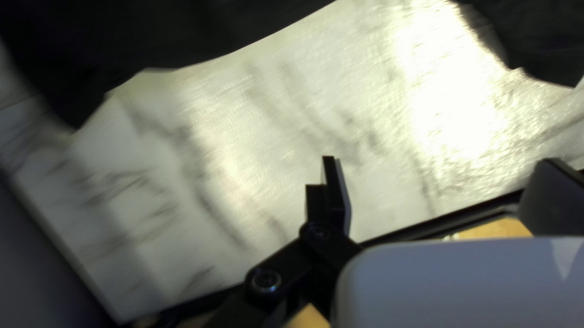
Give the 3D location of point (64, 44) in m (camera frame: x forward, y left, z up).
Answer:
(0.307, 0.212, 0.119)

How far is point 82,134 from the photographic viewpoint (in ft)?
1.184

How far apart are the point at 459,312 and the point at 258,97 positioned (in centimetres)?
32.0

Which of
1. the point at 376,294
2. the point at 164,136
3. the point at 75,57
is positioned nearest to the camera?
the point at 376,294

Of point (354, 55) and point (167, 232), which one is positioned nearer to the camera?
point (354, 55)

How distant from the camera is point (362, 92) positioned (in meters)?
0.364

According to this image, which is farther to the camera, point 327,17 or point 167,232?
point 167,232

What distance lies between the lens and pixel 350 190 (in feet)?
1.348

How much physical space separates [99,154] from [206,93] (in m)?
0.140

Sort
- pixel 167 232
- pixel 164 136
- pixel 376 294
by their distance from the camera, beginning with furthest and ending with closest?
pixel 167 232 → pixel 164 136 → pixel 376 294

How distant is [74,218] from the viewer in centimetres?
39.9

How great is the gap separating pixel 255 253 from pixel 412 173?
22.4 cm

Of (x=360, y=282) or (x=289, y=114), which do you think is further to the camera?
(x=289, y=114)

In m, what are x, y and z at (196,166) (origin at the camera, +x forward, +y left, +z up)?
(0.385, 0.112, 0.007)

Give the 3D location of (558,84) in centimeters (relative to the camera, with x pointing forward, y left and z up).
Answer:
(36.7, -29.1, 9.7)

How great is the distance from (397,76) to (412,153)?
0.310 ft

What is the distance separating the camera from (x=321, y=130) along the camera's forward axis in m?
0.378

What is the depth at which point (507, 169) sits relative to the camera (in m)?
0.414

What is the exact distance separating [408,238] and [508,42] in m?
0.248

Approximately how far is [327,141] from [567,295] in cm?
32.1

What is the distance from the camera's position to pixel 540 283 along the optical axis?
0.072 m

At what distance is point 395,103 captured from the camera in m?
0.371

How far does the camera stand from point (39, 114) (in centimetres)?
34.9
